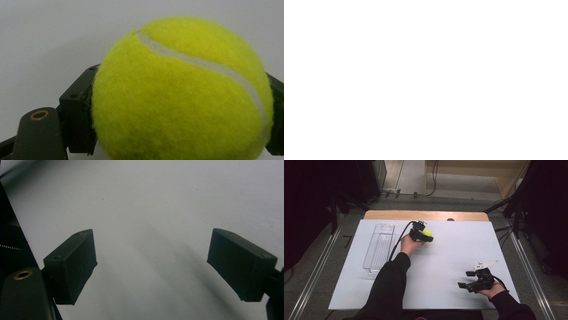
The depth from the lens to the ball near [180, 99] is 4.6 cm.
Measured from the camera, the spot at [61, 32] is 13.7 cm away.
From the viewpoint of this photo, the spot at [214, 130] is 4.6 cm away.
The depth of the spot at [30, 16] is 13.8 cm.
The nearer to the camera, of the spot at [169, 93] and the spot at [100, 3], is the spot at [169, 93].
